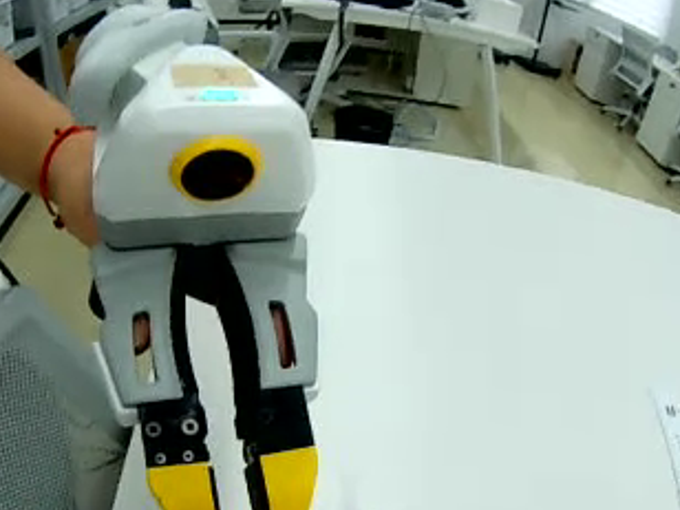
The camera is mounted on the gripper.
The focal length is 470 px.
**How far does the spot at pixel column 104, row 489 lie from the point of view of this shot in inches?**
In this image, the depth of the spot at pixel column 104, row 489 is roughly 12.9 in.

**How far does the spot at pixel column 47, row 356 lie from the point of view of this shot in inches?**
In this image, the depth of the spot at pixel column 47, row 356 is roughly 11.8 in.

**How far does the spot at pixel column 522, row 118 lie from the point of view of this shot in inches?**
In this image, the depth of the spot at pixel column 522, row 118 is roughly 124.2 in.

